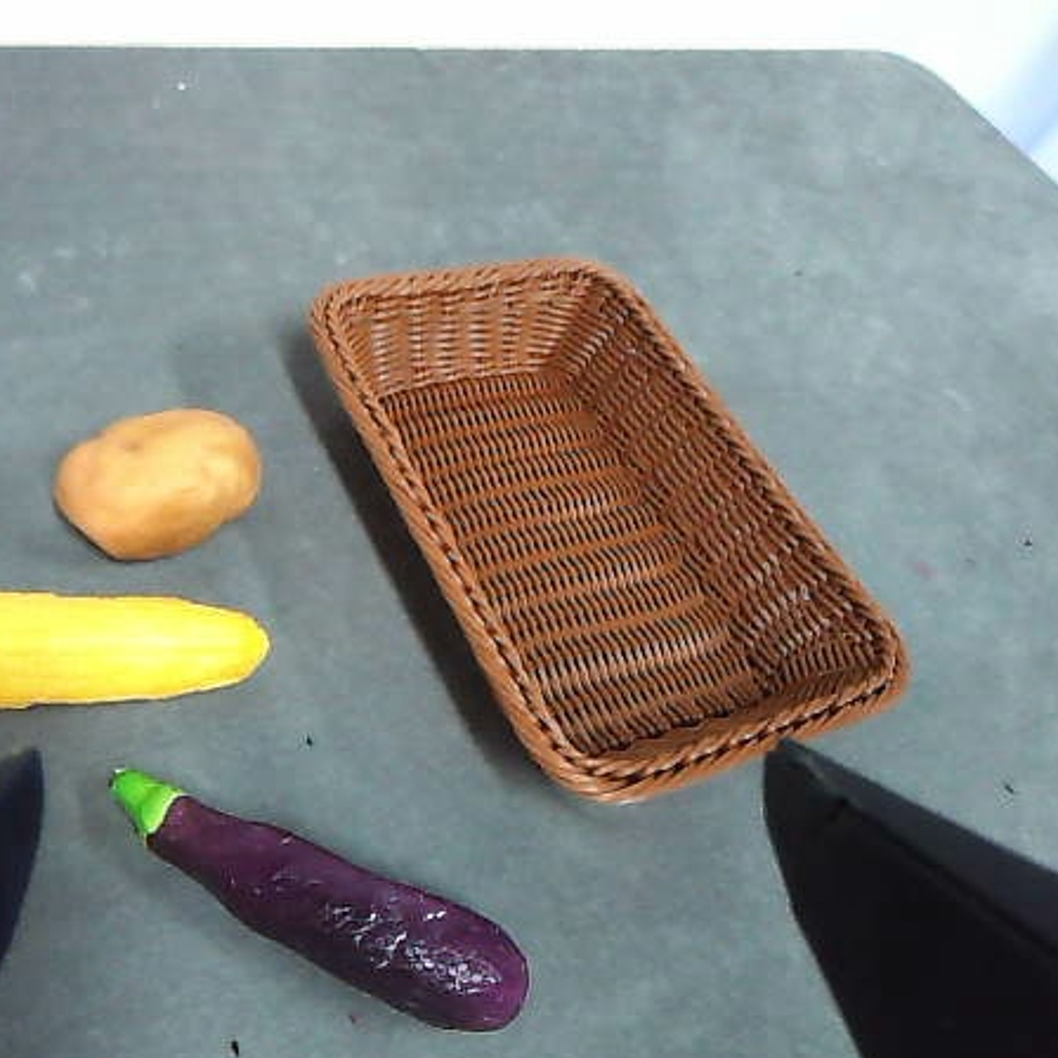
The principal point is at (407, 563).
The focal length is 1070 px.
Query: Give the position of the potato in the camera frame (x forward, y right, z down), in centimeters.
Result: (44.7, -10.7, -3.3)
